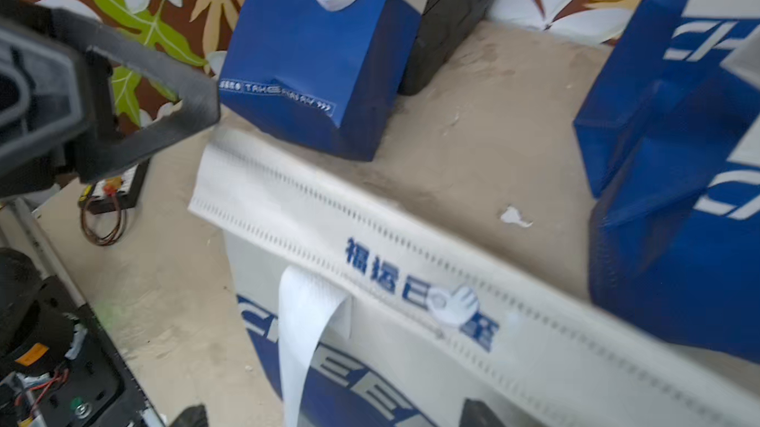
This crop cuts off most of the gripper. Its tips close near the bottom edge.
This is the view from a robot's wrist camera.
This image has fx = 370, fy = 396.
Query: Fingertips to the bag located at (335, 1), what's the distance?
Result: 40 cm
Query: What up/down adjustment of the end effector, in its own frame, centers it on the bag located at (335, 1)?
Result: 10 cm up
